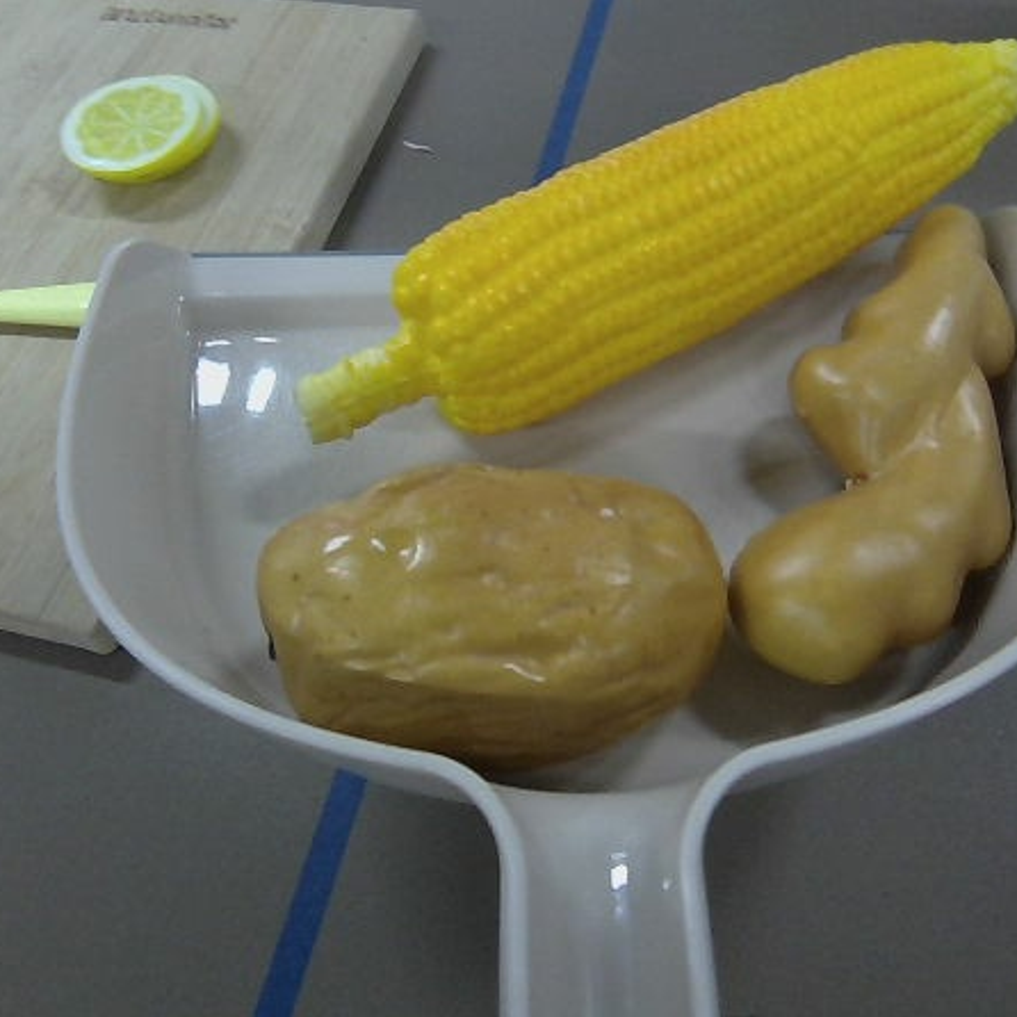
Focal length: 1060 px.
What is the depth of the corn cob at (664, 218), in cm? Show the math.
Physical size ~ 4.4 cm
Edge pixels: (628, 144), (720, 330)
Apparent size = sqrt((720 - 628)**2 + (330 - 144)**2) = 208 px
Distance from the camera = focal length * physical size / apparent size = 1060 * 4.4 / 208 = 22.4 cm
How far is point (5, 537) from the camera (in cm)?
34.7
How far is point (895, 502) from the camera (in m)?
0.193
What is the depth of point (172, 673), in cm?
17.2
